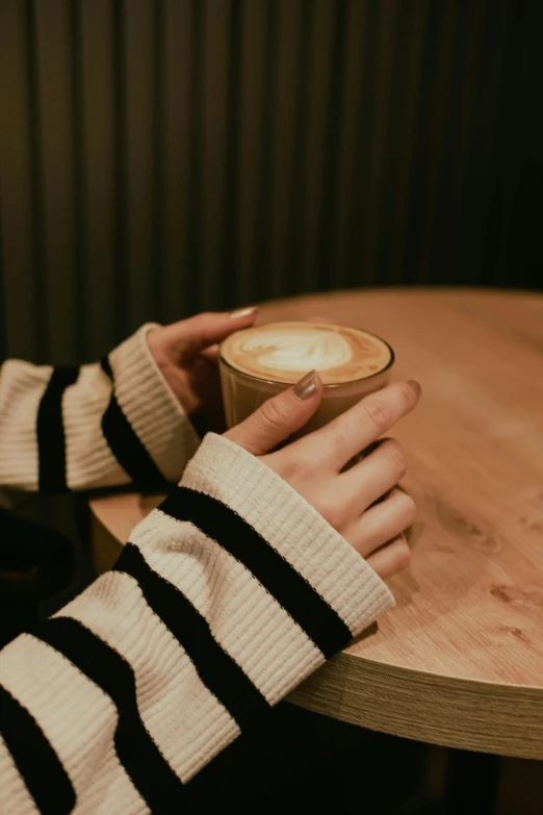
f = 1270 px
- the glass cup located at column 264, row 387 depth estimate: 66.8 cm
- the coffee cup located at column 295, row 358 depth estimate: 69.9 cm
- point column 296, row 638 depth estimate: 62.2 cm
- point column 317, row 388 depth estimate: 65.1 cm
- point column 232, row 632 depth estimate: 62.4 cm
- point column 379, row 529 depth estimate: 65.0 cm
